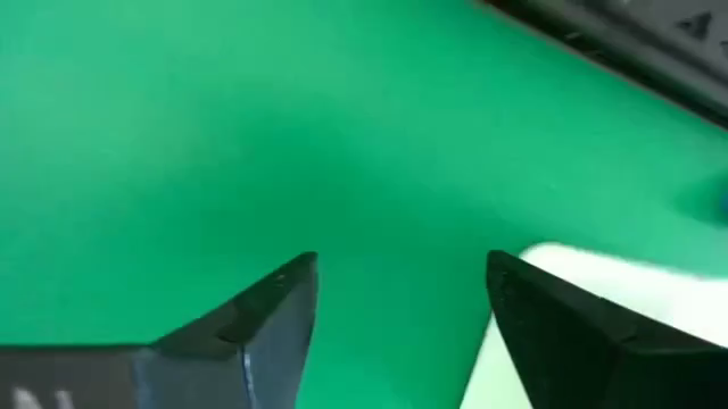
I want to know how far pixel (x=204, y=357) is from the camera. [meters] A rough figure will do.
Maybe 0.05 meters.
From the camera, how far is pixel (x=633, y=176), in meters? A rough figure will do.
Approximately 0.20 meters.
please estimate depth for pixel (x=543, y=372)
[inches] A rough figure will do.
The depth is 3 inches.
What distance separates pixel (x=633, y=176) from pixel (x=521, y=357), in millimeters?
Estimated: 161 millimeters.
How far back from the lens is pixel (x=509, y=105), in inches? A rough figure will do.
The camera is 7 inches from pixel (x=509, y=105).
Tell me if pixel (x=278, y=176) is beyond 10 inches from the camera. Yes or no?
No.
